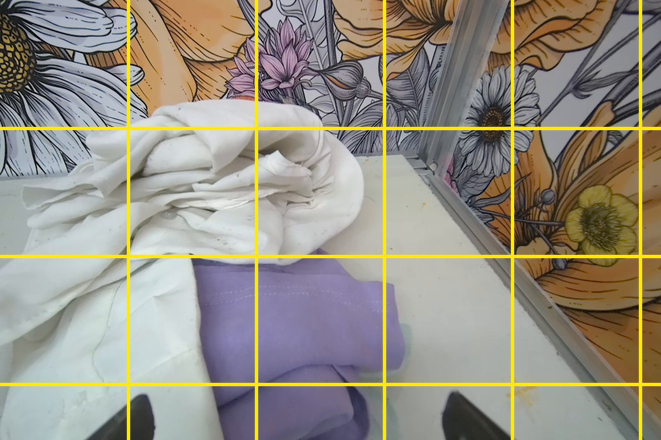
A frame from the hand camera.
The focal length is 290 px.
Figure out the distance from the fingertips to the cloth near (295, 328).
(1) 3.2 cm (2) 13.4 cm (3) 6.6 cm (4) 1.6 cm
3
